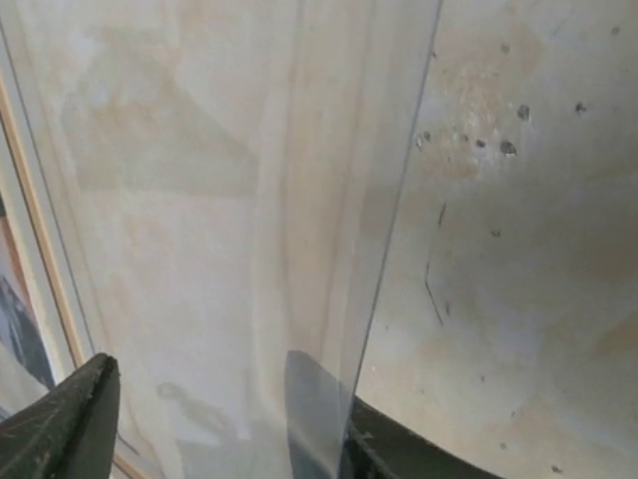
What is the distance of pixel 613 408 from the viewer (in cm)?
12.9

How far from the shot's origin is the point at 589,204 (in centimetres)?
12.0

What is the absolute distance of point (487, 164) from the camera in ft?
0.433

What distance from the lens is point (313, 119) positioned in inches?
6.32

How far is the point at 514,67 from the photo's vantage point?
0.122 metres

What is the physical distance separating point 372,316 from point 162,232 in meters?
0.107

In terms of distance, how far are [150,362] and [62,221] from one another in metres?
0.097

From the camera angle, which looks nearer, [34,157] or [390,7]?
[390,7]

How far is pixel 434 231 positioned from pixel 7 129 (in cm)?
26.6

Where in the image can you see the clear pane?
[226,151]

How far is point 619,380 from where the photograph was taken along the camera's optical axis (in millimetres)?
127

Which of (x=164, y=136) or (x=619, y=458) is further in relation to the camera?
(x=164, y=136)

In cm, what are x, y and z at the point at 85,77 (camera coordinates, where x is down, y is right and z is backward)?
(-6.8, -9.7, -24.4)

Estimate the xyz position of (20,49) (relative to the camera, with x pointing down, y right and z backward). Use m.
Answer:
(-0.094, -0.147, -0.284)

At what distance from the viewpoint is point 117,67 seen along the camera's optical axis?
0.223m

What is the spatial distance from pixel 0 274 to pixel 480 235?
415mm

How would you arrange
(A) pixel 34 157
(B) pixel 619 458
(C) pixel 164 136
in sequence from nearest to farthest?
(B) pixel 619 458, (C) pixel 164 136, (A) pixel 34 157

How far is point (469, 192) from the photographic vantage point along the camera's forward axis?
13.7cm
